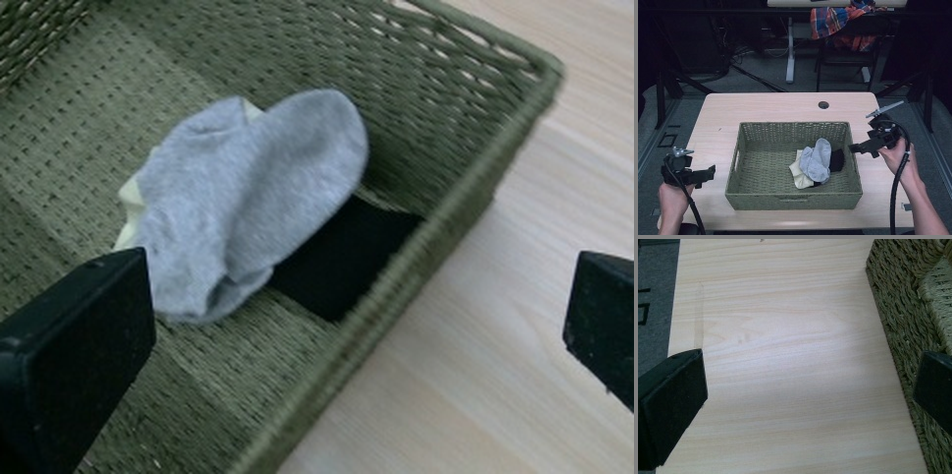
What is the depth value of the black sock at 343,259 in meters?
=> 0.245 m.
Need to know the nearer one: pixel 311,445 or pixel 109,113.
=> Pixel 311,445.
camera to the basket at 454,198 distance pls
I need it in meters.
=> 0.154 m.
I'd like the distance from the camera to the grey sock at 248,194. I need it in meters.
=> 0.237 m.
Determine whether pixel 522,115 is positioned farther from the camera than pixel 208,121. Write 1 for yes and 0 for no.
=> 0
